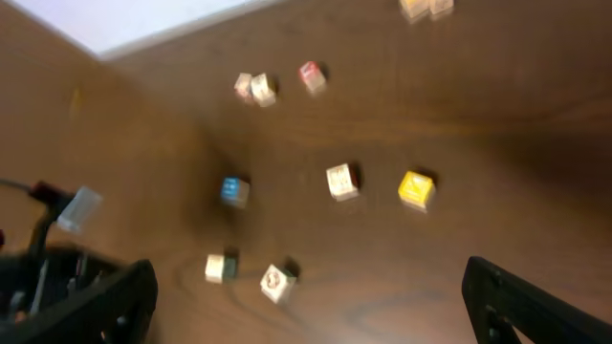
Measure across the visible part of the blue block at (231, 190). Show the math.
Actual span ≈ 4.5 cm
Edge pixels: (221, 188), (248, 195)
Span in pixels = sqrt((248 - 221)^2 + (195 - 188)^2) = 28 px
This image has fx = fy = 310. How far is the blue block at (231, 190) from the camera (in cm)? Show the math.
Distance from the camera = focal length * actual span / span in pixels = 310 * 4.5 / 28 = 49.8 cm
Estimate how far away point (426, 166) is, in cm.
38.2
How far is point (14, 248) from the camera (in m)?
0.792
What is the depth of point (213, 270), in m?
0.441
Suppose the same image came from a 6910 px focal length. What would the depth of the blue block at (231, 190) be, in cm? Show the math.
Distance from the camera = focal length * actual span / span in pixels = 6910 * 4.5 / 28 = 1110.5 cm
